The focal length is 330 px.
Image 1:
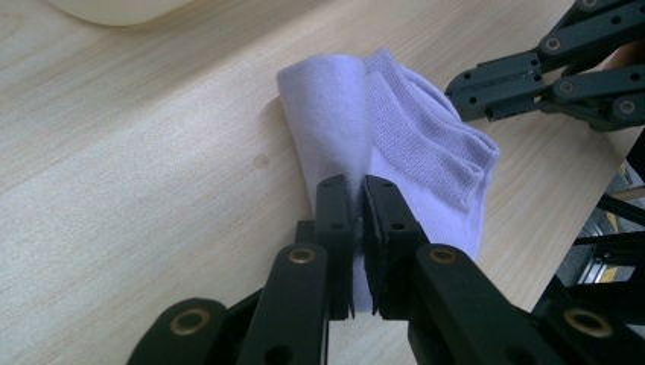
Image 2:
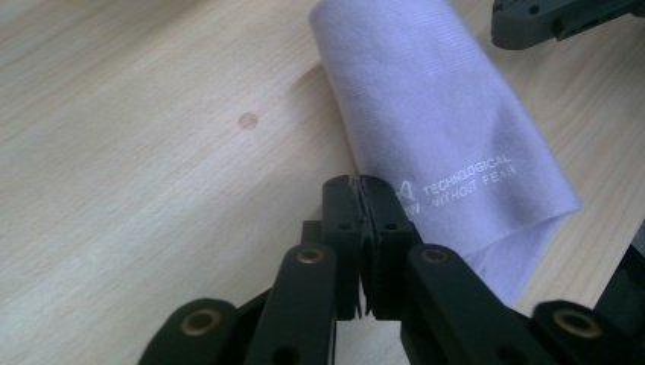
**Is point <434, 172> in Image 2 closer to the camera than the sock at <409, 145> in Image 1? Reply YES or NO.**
YES

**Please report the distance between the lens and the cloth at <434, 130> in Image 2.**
Around 10.1 cm

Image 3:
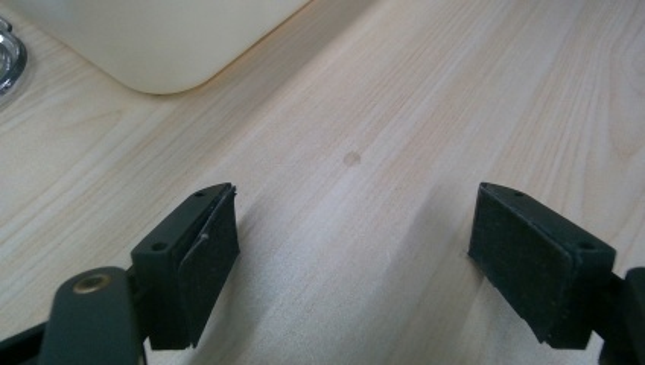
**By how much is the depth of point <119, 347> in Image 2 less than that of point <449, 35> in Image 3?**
6.1 cm

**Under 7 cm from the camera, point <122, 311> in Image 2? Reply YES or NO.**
NO

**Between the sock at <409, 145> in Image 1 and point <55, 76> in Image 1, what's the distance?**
Around 12.7 cm

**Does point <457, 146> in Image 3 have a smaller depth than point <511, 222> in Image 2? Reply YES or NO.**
NO

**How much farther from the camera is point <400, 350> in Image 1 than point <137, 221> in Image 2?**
4.7 cm

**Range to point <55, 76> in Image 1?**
Around 11.3 cm

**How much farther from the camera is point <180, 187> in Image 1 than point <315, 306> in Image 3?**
2.8 cm

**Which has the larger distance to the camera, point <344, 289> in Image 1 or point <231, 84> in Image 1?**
Point <231, 84> in Image 1

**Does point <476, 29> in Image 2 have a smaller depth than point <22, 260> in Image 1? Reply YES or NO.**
NO

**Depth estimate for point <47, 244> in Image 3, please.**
Around 10.4 cm

